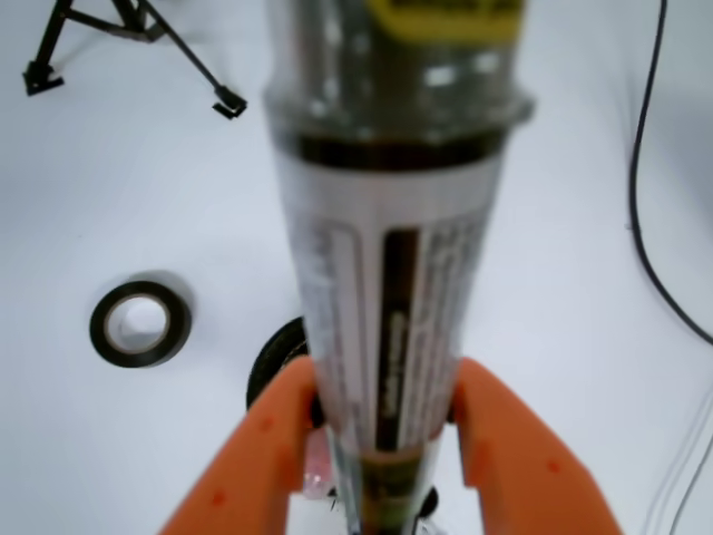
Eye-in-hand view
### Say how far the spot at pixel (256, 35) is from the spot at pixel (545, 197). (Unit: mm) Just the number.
319

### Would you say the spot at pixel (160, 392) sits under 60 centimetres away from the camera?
yes

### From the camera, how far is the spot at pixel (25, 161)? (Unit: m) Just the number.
0.312

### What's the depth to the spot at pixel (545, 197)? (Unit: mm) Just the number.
359

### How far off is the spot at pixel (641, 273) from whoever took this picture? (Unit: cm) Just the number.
35.0

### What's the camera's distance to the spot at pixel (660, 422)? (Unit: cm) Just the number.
31.4

